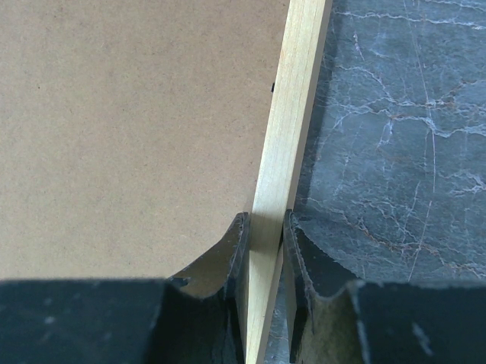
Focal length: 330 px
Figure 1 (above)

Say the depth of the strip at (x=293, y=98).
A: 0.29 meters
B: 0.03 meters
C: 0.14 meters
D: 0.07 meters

C

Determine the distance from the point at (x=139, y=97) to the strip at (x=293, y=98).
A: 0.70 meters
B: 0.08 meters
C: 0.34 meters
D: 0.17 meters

B

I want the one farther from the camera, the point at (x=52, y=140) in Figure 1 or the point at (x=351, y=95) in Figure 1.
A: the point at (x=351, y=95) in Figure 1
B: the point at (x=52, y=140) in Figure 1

B

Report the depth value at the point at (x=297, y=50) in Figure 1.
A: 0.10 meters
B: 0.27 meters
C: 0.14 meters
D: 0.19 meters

C

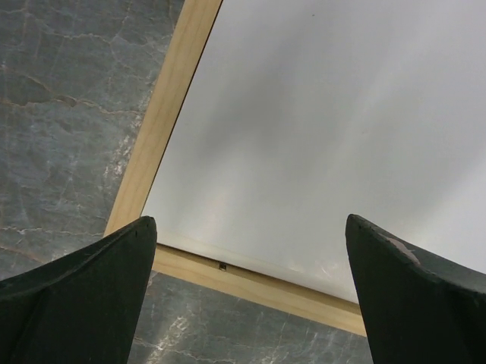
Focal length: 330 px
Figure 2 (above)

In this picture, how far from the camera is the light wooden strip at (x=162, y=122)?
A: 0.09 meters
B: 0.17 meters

B

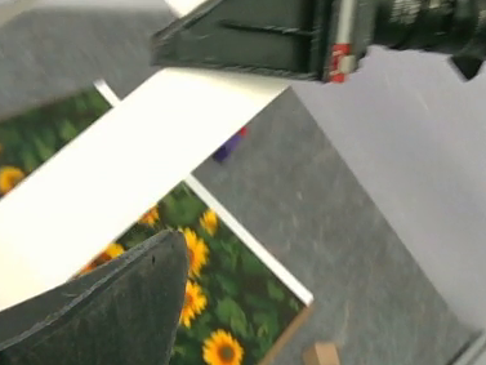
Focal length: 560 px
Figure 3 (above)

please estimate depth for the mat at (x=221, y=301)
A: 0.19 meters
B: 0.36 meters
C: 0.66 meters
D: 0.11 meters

C

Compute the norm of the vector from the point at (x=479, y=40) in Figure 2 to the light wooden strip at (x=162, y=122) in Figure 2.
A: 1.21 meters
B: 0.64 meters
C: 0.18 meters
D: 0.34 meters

C

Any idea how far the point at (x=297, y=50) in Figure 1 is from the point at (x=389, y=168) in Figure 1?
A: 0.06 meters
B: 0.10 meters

A

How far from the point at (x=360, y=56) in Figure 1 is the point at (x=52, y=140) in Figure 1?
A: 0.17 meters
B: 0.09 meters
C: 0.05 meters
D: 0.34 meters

A

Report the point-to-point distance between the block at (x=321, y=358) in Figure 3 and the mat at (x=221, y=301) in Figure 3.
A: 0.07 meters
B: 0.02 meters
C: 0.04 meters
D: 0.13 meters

D

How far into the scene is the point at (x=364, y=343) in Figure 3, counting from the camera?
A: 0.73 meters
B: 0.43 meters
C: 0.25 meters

A

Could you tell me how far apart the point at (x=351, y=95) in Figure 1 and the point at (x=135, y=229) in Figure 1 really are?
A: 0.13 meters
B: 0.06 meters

A

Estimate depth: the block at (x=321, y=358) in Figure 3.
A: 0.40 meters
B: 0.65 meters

B

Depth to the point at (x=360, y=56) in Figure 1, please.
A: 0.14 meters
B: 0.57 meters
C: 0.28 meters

A

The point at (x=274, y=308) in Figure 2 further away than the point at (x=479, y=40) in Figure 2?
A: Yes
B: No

A

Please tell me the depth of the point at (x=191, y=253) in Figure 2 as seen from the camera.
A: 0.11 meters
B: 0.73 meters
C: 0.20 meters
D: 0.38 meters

C

